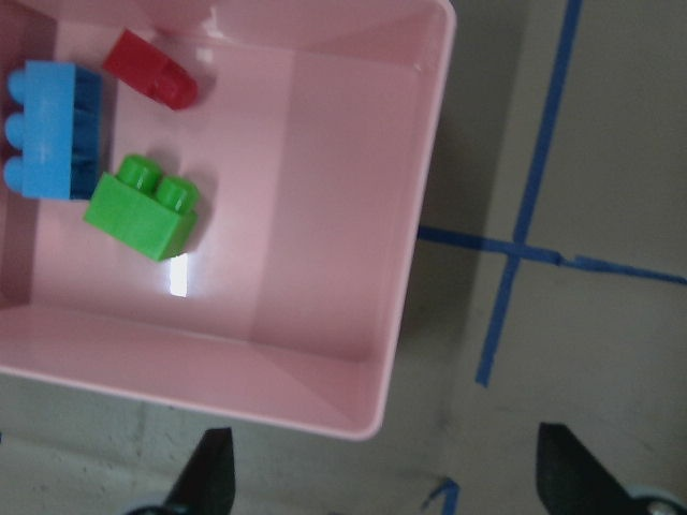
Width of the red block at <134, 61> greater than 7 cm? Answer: nope
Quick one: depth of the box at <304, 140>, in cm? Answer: 36.4 cm
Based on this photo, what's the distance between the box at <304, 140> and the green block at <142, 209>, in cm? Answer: 12.3 cm
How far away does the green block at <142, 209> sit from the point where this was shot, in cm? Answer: 34.2 cm
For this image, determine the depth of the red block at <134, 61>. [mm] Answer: 337 mm
